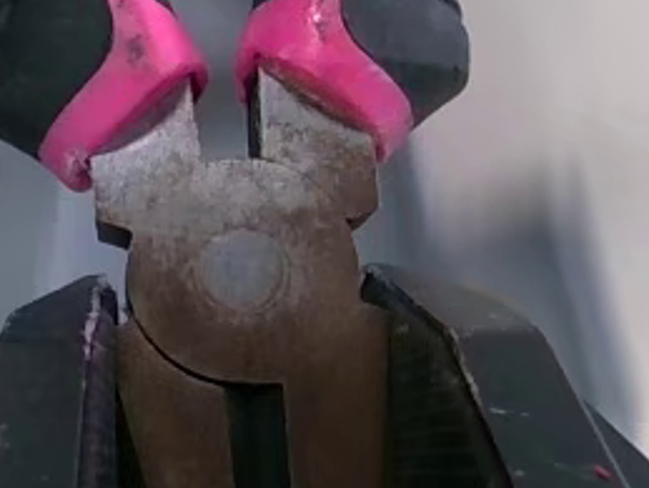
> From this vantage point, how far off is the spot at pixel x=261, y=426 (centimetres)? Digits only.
8.6
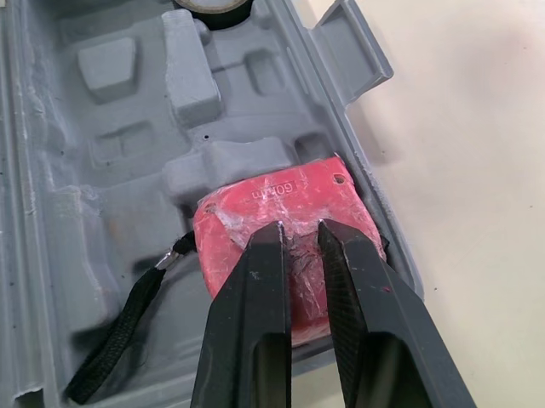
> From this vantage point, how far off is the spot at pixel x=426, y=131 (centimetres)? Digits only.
14.2
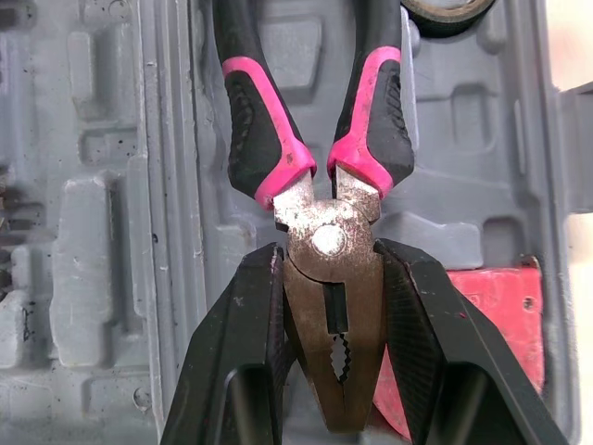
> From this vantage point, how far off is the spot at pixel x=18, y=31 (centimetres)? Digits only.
13.6
